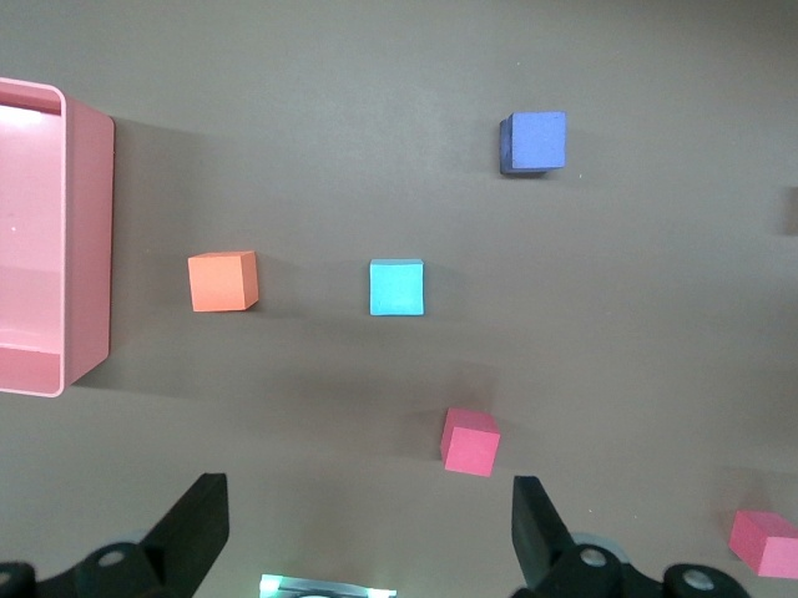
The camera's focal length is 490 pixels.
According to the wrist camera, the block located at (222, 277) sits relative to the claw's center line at 0.06 m up.
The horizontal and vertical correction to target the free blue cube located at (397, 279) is 0.00 m right and 0.06 m up.
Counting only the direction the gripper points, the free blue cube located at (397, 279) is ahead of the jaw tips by 0.39 m.
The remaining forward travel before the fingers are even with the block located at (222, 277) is 0.39 m.
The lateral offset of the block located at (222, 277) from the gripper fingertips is 0.19 m left.
